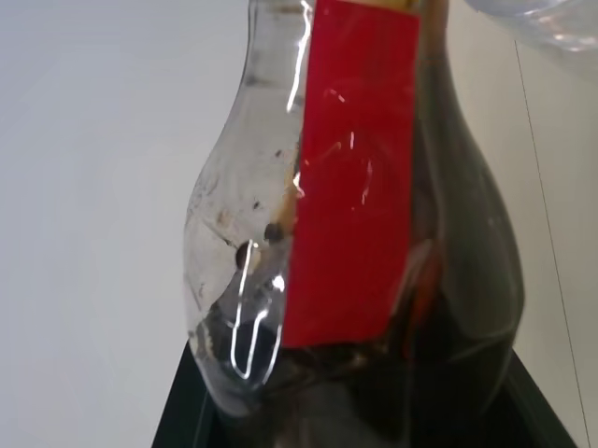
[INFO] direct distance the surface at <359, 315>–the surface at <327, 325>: 0.3 inches.
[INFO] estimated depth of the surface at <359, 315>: 2.9 inches.
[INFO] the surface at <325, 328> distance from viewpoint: 2.6 inches.
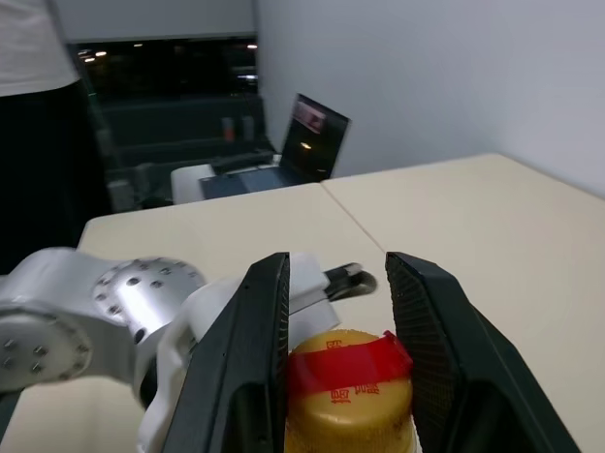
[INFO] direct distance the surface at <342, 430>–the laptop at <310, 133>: 35.7 inches.
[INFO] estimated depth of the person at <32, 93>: 28.6 inches.
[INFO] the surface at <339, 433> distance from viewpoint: 2.7 inches.
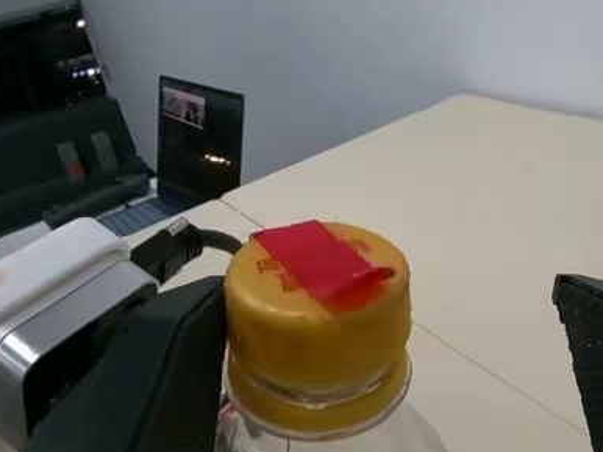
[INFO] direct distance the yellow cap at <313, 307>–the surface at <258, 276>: 0.4 inches.
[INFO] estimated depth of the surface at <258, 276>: 3.6 inches.
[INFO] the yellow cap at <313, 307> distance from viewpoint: 3.3 inches.
